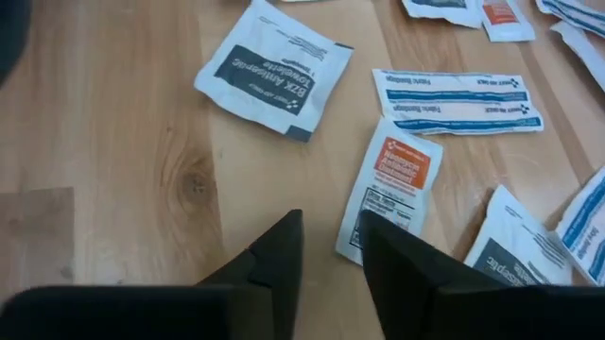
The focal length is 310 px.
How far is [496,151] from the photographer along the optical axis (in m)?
0.147

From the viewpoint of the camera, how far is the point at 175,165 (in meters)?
0.106

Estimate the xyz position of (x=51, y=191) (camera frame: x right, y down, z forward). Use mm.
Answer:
(-79, 6, 94)

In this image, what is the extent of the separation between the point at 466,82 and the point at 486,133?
2.8cm

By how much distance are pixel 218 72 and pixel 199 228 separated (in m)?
0.059

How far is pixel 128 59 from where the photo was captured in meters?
0.112

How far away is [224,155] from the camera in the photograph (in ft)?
0.367

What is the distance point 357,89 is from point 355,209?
0.176 ft

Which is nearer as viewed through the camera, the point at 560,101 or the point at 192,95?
the point at 192,95

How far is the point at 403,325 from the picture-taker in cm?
7.1

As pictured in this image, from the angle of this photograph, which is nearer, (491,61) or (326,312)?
(326,312)

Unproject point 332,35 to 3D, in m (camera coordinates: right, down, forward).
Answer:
(0.013, -0.063, 0.140)

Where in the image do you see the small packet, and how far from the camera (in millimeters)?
[392,184], 126 millimeters

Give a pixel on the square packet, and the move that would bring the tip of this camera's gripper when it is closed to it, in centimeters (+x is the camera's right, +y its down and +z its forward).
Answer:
(275,68), offset (-2.2, -6.2, 1.6)

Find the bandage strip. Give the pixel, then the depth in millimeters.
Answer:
(458,98), 149 millimeters

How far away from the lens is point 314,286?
0.108 meters

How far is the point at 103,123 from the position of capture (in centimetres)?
10.4

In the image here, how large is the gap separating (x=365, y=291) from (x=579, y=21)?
0.223m

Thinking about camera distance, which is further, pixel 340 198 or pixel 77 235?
pixel 340 198

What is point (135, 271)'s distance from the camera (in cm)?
9.5

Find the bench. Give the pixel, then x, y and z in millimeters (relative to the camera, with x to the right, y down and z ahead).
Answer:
(114, 170), at (-63, -1, 101)
